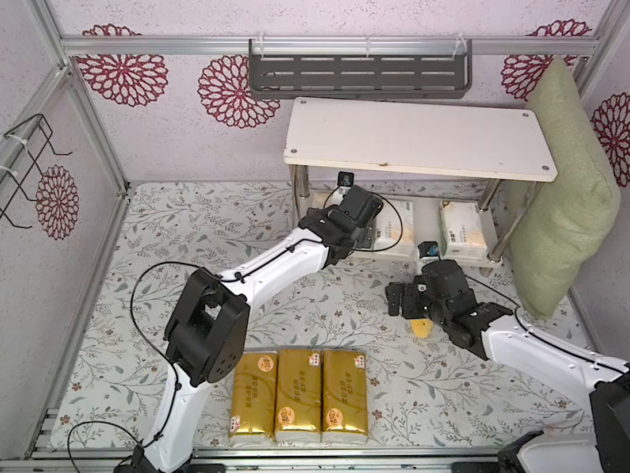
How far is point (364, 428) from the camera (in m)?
0.758
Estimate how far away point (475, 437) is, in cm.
81.4
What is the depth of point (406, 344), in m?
0.929
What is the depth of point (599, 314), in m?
0.997
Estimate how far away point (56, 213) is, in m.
0.971
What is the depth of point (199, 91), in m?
1.059
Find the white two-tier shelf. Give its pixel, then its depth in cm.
(463, 141), 83.8 cm
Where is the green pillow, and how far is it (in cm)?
(561, 221), 77.5 cm
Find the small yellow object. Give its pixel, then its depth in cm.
(422, 328), 92.9 cm
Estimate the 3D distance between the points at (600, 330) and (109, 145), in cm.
131.3
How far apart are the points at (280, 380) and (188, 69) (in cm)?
72.9
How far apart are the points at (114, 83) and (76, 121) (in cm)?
13.7
